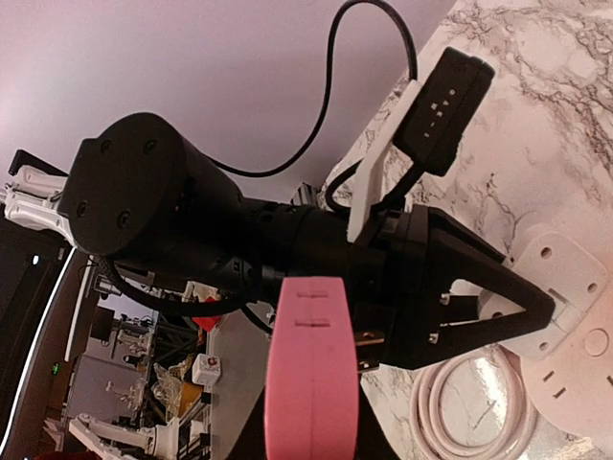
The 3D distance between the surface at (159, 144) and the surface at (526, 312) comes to 17.4 cm.
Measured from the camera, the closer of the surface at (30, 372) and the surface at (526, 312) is the surface at (526, 312).
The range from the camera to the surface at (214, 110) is 49.1 cm.
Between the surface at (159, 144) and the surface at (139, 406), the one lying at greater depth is the surface at (139, 406).
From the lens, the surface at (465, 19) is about 32.6 cm away.
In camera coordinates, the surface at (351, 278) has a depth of 12.3 cm.
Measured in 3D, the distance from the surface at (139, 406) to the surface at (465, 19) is 323.6 cm.
